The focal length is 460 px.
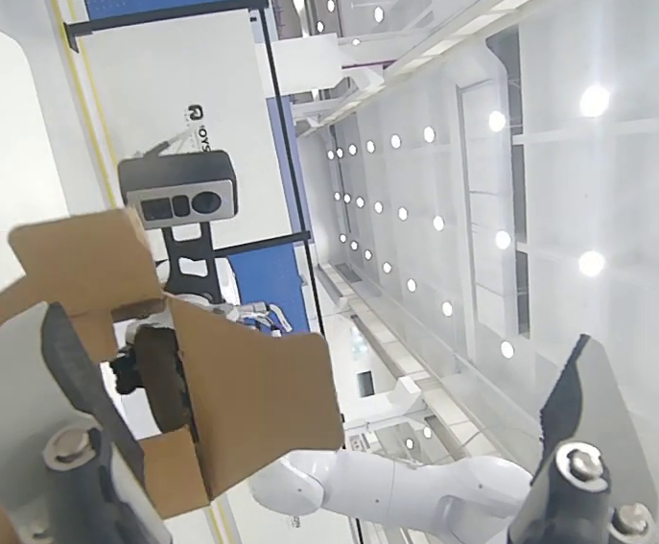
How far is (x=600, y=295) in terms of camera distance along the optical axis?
4478mm

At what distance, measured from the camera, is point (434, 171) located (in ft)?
22.173

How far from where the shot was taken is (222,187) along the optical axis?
11.21 inches

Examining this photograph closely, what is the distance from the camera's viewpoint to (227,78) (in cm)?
289.6

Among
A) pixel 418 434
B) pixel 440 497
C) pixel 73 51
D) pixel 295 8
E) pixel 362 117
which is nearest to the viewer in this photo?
pixel 440 497

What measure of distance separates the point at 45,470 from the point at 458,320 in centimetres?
691.7

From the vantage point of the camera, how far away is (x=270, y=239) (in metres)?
3.077

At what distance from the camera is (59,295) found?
0.487 ft

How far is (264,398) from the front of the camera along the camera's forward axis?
0.147m

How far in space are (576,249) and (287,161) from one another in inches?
129.46

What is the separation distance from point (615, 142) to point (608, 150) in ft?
0.298

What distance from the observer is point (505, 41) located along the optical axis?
206.42 inches

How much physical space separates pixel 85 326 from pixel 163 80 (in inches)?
120.86

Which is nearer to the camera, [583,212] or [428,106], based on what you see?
[583,212]

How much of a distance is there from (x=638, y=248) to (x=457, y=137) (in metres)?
2.816

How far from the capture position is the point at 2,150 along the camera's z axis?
50.9 centimetres

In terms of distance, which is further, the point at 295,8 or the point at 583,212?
the point at 295,8

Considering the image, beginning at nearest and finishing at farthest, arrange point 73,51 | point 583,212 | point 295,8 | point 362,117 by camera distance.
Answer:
point 73,51
point 583,212
point 295,8
point 362,117

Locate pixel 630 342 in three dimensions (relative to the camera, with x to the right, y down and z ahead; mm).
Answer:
(2891, 661, 4231)

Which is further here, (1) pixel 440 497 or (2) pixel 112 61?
(2) pixel 112 61

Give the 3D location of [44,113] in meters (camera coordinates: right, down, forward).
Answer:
(-1.322, -0.734, 2.181)

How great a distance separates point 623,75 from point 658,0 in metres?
0.585

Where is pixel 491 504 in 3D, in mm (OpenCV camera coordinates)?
(208, 297, 554)
